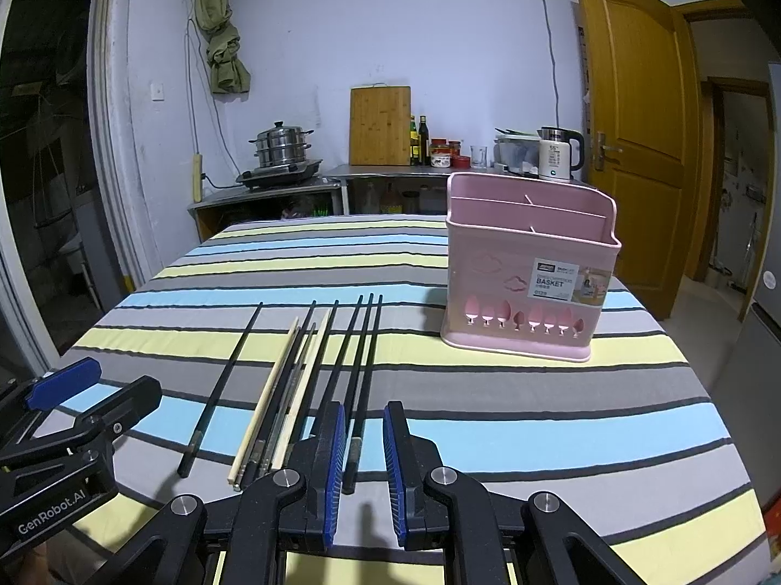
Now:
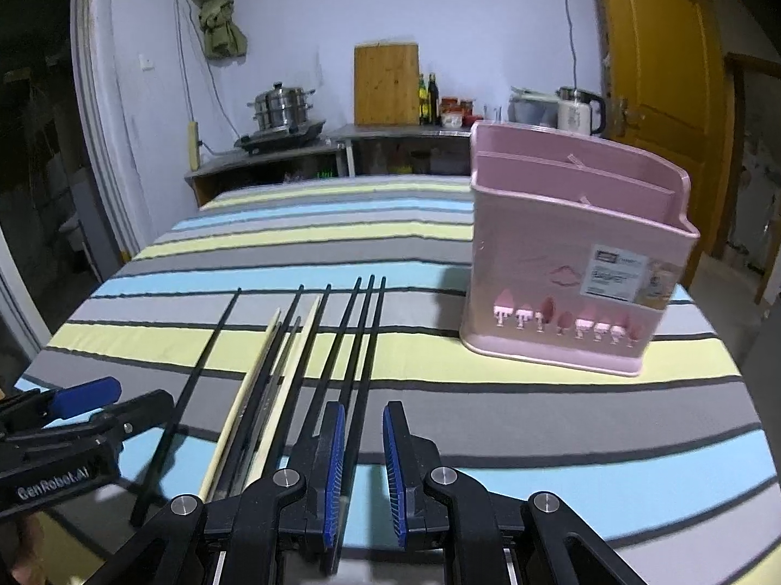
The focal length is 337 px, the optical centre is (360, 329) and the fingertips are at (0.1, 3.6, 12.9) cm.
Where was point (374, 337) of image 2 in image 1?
[374, 337]
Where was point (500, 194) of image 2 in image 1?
[468, 226]
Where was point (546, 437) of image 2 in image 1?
[509, 401]
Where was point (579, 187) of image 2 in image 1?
[529, 219]
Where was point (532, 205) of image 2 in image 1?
[491, 234]
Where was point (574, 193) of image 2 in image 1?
[524, 223]
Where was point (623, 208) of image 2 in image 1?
[562, 232]
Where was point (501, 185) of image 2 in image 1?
[469, 220]
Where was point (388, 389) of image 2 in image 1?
[387, 369]
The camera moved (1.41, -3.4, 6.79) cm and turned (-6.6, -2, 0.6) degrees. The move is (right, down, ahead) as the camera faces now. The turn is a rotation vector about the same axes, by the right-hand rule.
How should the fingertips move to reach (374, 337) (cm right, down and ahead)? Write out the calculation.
In image 1: (374, 337)
Lens distortion: small
With the camera's turn undone = (374, 337) rotated by (6.6, 2, -0.6) degrees = (386, 298)
Disparity in y = 298 − 337 = -39 px
Pixels from centre = 298 − 329 = -31 px
Depth = (focal length × move down − pixels from centre × move ahead) / disparity = (337 × (-3.4) − (-31) × 6.79) / (-39) = (-1145.8 − (-210.49)) / (-39) = -935.31 / (-39) = 24.0 cm
Right of the camera = (x − centre x) × depth / focal length = (374 − 360) × 24.0 / 337 = 1.0 cm
Down from the camera = (y − centre y) × depth / focal length = (337 − 329) × 24.0 / 337 = 0.6 cm
Offset = (right, down, depth) − fingertips = (1.0, 0.6, 24.0) − (0.1, 3.6, 12.9) = (0.9, -3.0, 11.1) cm
Between the fingers? no
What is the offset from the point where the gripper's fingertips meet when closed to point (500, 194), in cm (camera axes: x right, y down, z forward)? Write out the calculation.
In image 1: (468, 226)
Lens distortion: too large to triangulate
Depth ≈ 14.9 cm
Right of the camera ≈ 7.1 cm
Down from the camera ≈ -6.8 cm
Offset = (right, down, depth) − fingertips = (7.1, -6.8, 14.9) − (0.1, 3.6, 12.9) = (7.0, -10.4, 2.0) cm
Between the fingers? no
